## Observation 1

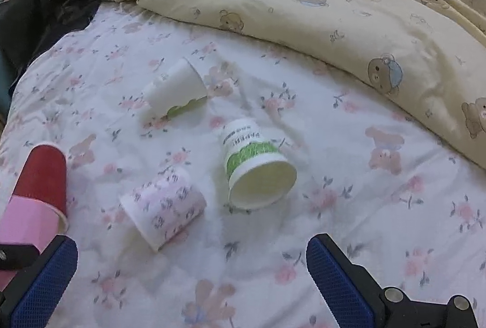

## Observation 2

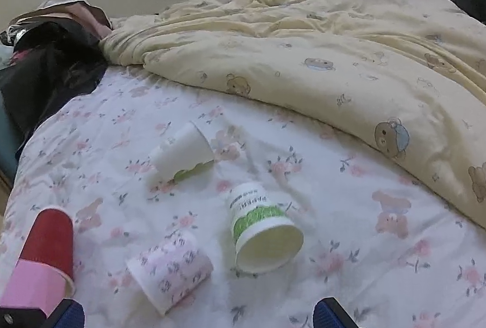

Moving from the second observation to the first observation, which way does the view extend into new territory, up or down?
Down.
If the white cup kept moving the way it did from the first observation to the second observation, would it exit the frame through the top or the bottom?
The bottom.
